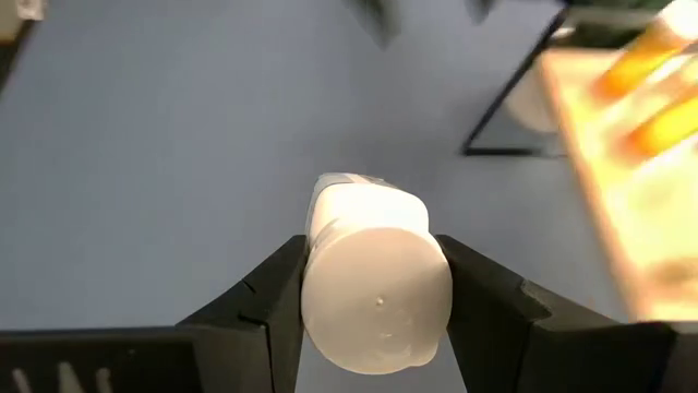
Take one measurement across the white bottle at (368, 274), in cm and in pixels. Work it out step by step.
True span ≈ 3.7 cm
Opposite edges: (305, 269), (451, 281)
Apparent span = √((451 − 305)² + (281 − 269)²) = 146 px
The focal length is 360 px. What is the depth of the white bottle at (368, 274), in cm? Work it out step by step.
Depth = focal length × true span ÷ apparent span = 360 × 3.7 ÷ 146 = 9.1 cm
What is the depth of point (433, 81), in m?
0.448
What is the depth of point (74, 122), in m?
0.370
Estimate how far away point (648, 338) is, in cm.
4.1
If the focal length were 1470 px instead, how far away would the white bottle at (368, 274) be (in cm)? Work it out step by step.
Depth = focal length × true span ÷ apparent span = 1470 × 3.7 ÷ 146 = 37.3 cm
